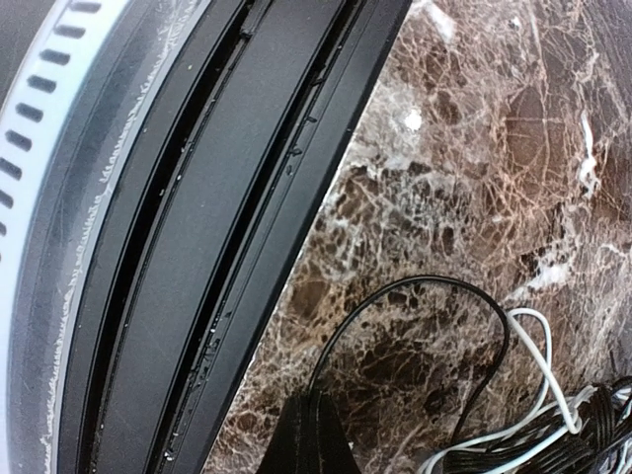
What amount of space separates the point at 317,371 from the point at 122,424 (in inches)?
2.92

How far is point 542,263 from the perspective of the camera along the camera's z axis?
0.09m

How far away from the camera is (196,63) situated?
8.9cm

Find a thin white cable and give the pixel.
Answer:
(538,356)

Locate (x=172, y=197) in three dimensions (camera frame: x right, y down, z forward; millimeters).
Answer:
(-39, -11, 92)

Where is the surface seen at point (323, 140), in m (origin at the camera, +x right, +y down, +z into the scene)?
(0.005, -0.027, 0.092)

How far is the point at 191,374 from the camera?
9.6cm

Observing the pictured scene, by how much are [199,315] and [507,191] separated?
0.10 meters

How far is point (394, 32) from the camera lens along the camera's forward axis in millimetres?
90

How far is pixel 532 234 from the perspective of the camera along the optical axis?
9.4cm

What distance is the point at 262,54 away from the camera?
9.0 cm

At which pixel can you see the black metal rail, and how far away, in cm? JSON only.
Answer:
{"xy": [198, 248], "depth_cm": 9.3}

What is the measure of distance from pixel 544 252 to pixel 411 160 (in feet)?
0.19

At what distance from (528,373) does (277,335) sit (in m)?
0.09

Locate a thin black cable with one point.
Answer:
(434, 278)

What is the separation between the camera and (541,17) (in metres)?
0.09

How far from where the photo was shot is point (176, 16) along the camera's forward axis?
0.09 meters
